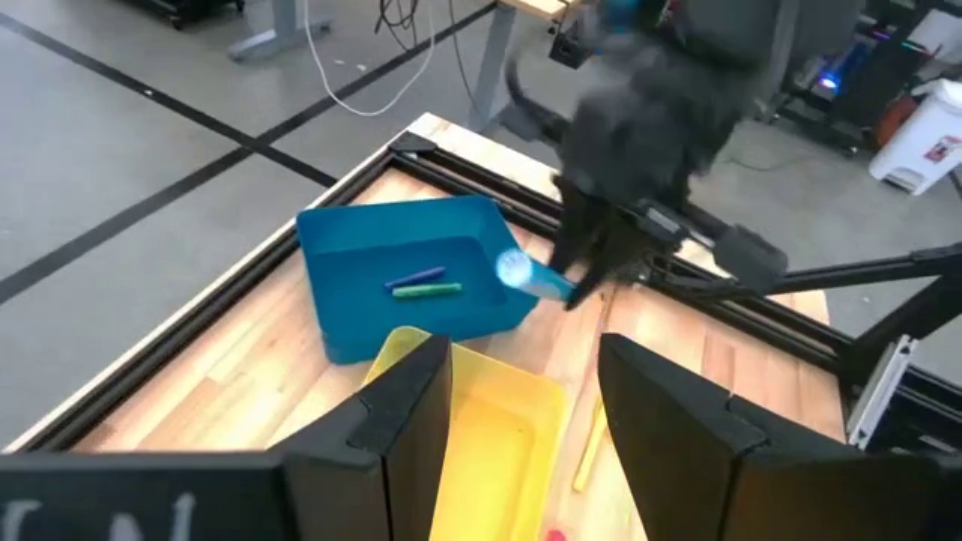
Are my fingertips within 100mm of the blue marker @ (549,283)? Nope
